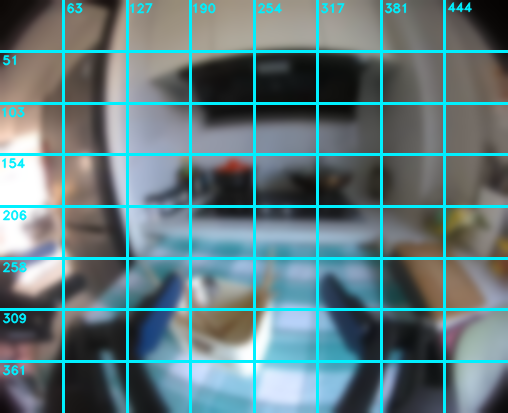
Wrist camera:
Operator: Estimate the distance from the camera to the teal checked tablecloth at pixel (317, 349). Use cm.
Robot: 30.6
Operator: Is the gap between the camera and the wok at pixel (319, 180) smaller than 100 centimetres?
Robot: Yes.
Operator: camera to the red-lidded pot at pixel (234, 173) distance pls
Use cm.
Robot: 89.0
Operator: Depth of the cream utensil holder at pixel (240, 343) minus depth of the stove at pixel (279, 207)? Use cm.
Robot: -65.4
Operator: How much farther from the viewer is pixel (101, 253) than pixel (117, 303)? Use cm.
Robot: 49.8
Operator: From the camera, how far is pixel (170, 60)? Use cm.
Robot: 66.9
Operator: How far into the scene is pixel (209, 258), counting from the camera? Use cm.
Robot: 64.0
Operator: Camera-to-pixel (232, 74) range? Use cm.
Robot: 76.7
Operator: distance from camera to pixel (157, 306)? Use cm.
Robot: 8.8
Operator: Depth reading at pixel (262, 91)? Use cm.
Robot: 85.8
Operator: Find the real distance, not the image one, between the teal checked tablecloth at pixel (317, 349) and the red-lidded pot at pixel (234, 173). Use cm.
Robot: 77.6
